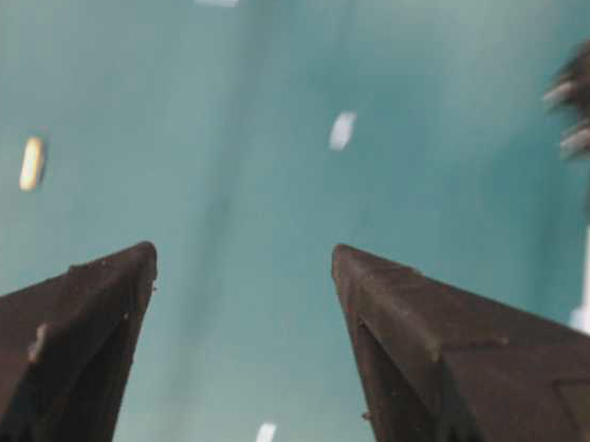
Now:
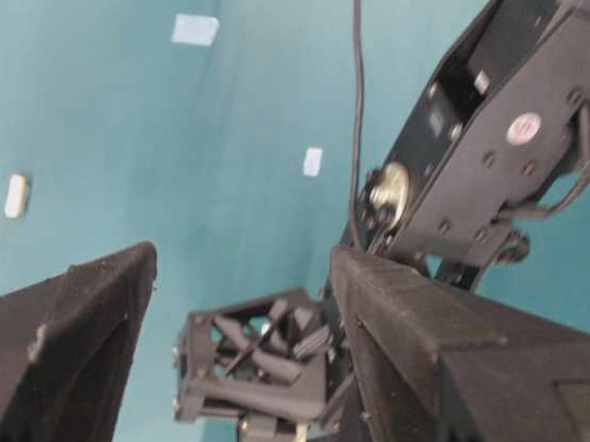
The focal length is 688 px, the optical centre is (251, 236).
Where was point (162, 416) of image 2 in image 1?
[185, 395]
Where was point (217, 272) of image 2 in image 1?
[242, 246]
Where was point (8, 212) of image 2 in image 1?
[24, 179]
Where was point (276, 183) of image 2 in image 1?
[305, 151]
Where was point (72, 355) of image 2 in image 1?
on the gripper
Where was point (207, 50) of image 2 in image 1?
[234, 5]
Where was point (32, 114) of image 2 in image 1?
[46, 78]
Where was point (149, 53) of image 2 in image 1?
[171, 11]
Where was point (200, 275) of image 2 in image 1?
[224, 249]
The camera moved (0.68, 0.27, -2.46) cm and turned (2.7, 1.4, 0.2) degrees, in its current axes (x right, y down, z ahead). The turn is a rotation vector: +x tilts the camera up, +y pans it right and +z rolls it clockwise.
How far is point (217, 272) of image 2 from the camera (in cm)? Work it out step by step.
Same point in image 1: (242, 246)
Lens distortion: small
With the camera's turn undone = (242, 246) rotated by (-2.7, -1.4, -0.2) degrees = (225, 279)
Disparity in x = 225 - 217 = 8 px, too small to triangulate
Estimated depth: about 45.1 cm
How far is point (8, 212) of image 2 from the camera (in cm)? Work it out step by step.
Same point in image 1: (24, 179)
Lens distortion: small
With the camera's turn undone = (24, 179) rotated by (-2.7, -1.4, -0.2) degrees = (6, 212)
Disparity in x = 6 - 8 = -2 px, too small to triangulate
Estimated depth: about 41.7 cm
